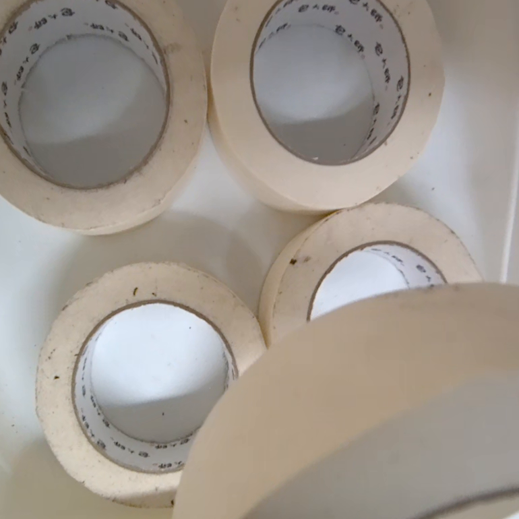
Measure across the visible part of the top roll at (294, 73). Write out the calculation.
Physical span ≈ 11.4 cm
Edges: (210, 72), (443, 75)
Apparent span = √((443 - 210)² + (75 - 72)²) = 233 px
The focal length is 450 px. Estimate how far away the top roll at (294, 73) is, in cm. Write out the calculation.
Distance = focal length · physical span / apparent span = 450 · 11.4 / 233 = 22.0 cm
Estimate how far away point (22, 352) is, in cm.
24.4
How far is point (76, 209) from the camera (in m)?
0.21
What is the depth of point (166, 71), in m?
0.20
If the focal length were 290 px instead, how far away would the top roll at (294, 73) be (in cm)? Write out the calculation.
Distance = focal length · physical span / apparent span = 290 · 11.4 / 233 = 14.2 cm
